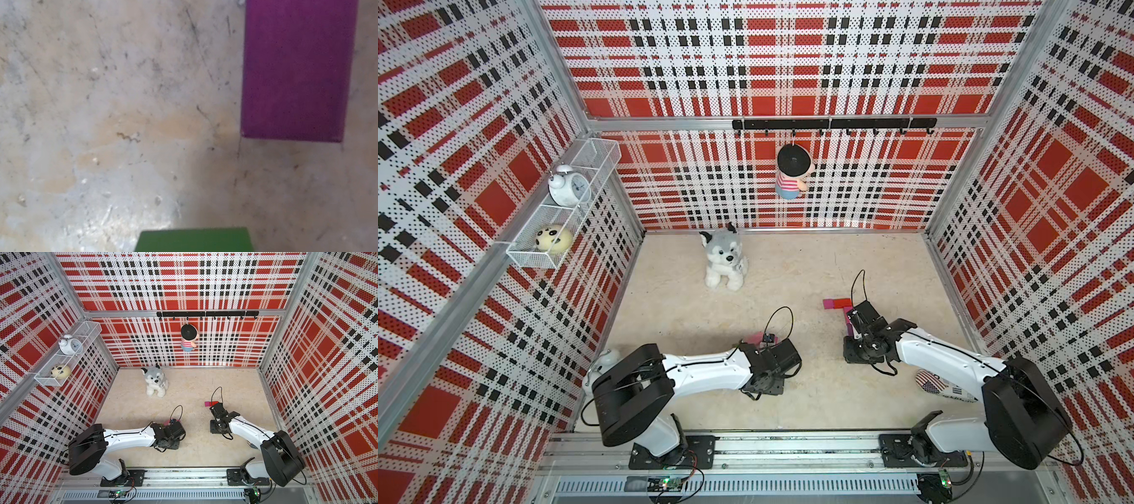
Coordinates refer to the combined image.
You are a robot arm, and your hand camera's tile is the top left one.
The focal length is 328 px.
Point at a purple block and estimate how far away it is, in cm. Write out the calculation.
Position in the image: (300, 15)
Endpoints: (245, 12), (356, 17)
Size in pixels = sqrt((356 - 245)^2 + (17 - 12)^2) = 111 px
True size: about 2.9 cm
Depth = focal length * true size / size in pixels = 328 * 2.9 / 111 = 8.6 cm
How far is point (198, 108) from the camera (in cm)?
11.3
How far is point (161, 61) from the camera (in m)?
0.112
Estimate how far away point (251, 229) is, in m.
0.118
